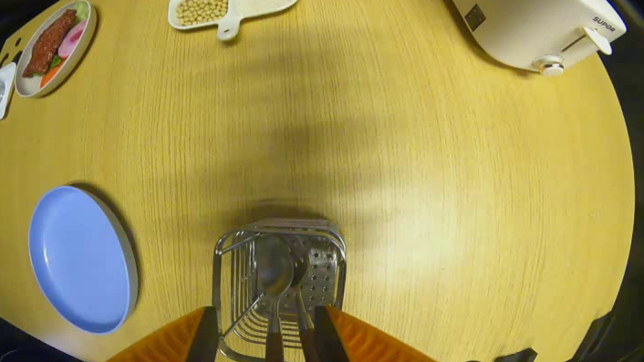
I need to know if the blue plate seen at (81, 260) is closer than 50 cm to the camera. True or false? True.
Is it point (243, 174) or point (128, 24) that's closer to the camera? Point (243, 174).
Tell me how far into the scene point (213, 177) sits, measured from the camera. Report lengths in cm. About 25.6 cm.
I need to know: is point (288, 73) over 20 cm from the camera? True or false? True.
